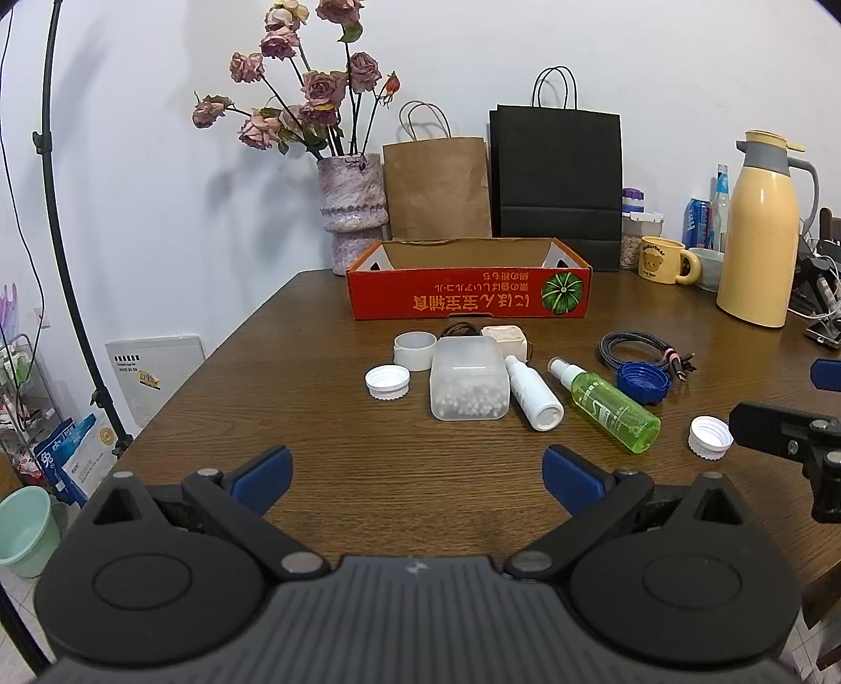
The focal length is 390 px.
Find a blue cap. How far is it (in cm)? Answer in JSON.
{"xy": [643, 383], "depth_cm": 33.6}
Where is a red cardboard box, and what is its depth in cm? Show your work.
Position in the image: (468, 300)
Opposite edges: (346, 279), (591, 277)
Size in the image = √((591 - 346)² + (279 - 277)²) = 245 px
Real size ≈ 33.3 cm
Depth = focal length × real size / size in the image = 390 × 33.3 / 245 = 53.0 cm
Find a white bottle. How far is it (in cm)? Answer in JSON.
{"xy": [531, 392], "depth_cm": 31.4}
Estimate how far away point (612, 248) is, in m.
0.717
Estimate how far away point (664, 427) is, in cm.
29.1
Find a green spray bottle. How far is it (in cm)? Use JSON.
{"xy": [610, 405], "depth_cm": 28.5}
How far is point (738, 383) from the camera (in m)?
0.331
